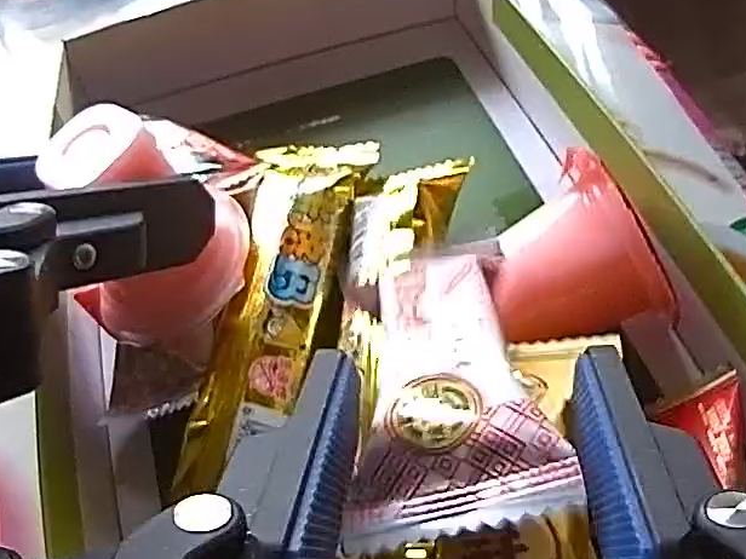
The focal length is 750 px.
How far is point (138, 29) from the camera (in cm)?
23.9
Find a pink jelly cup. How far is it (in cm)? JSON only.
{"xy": [579, 261], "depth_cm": 15.7}
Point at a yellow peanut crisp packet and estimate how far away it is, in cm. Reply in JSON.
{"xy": [303, 201], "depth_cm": 19.1}
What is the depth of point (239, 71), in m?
0.26
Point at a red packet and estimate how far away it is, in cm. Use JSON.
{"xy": [706, 414], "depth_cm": 14.5}
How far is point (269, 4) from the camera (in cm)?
25.3
